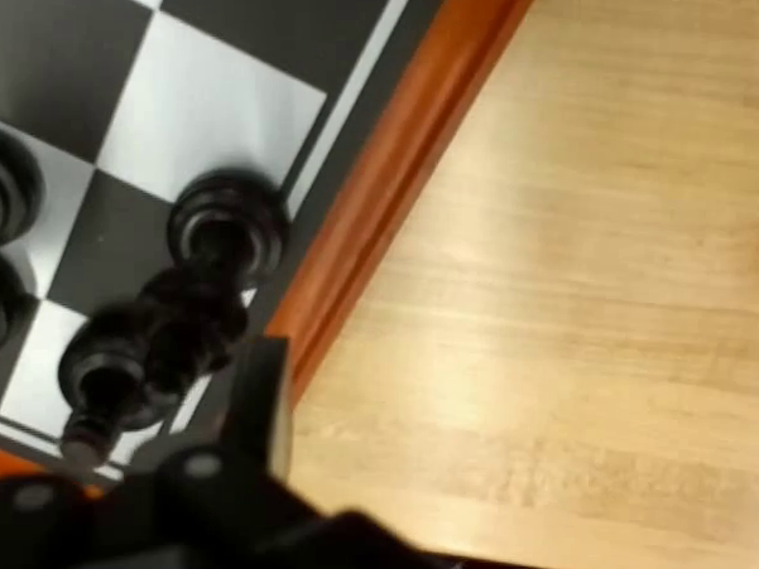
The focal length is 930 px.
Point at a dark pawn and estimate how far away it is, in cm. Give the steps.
Location: (193, 333)
Endpoints: (68, 459), (273, 187)
Size in the image = √((273 - 68)² + (459 - 187)²) = 341 px
Physical size ≈ 7.5 cm
Depth = focal length · physical size / size in the image = 930 · 7.5 / 341 = 20.5 cm
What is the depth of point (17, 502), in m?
0.10
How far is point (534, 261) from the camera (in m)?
0.24
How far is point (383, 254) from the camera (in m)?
0.23
